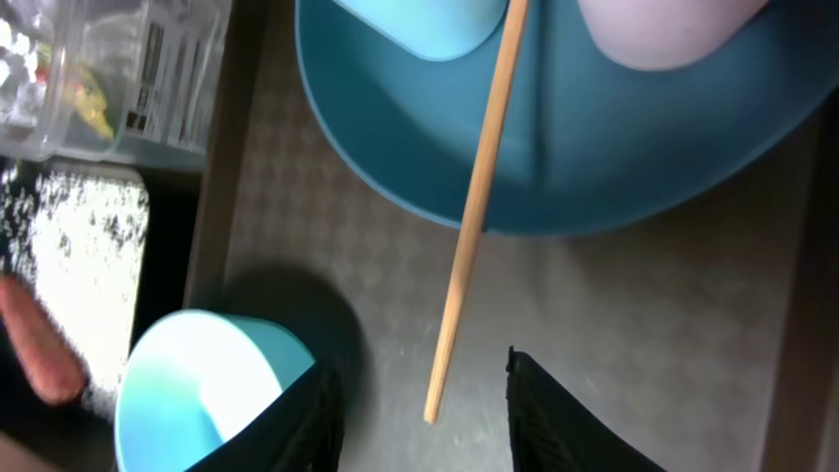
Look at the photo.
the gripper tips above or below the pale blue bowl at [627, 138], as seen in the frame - Below
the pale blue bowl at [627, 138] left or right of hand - Right
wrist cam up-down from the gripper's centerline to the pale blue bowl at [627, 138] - Up by 3.5 cm
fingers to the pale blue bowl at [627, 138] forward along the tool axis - 10.0 cm
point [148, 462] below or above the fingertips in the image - Below
